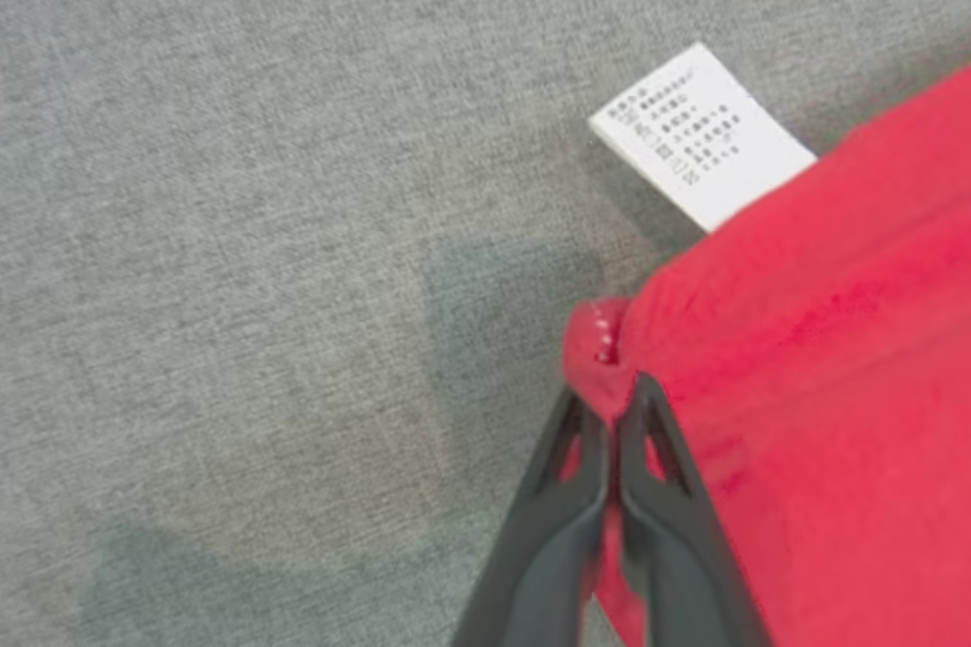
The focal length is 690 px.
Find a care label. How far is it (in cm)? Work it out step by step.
Pixel: (703, 134)
Opposite edges: (640, 80), (758, 198)
Size in pixels = sqrt((758 - 640)**2 + (198 - 80)**2) = 167 px
Actual size ~ 3.1 cm
Distance from the camera = focal length * actual size / size in pixels = 690 * 3.1 / 167 = 12.8 cm
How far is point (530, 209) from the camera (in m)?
0.146
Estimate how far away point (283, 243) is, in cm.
13.7
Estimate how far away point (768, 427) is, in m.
0.160
